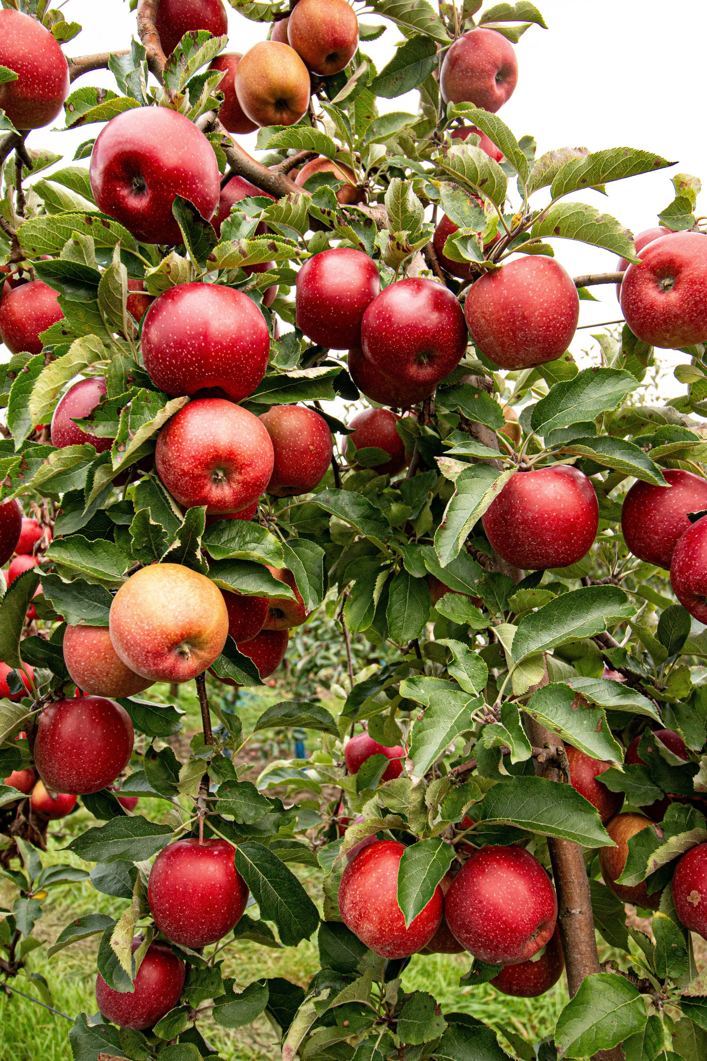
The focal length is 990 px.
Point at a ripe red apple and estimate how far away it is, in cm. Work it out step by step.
Pixel: (152, 172)
Opposite edges: (124, 111), (182, 241)
Span in pixels = sqrt((182 - 124)^2 + (241 - 111)^2) = 142 px
Real span ≈ 8.5 cm
Distance from the camera = focal length * real span / span in pixels = 990 * 8.5 / 142 = 59.3 cm
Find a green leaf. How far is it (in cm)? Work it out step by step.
Pixel: (544, 811)
Opposite edges: (486, 795), (607, 833)
Span in pixels = sqrt((607 - 486)^2 + (833 - 795)^2) = 127 px
Real span ≈ 7.7 cm
Distance from the camera = focal length * real span / span in pixels = 990 * 7.7 / 127 = 60.0 cm
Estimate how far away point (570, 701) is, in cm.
57.8
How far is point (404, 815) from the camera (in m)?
0.655
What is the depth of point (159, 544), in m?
0.590
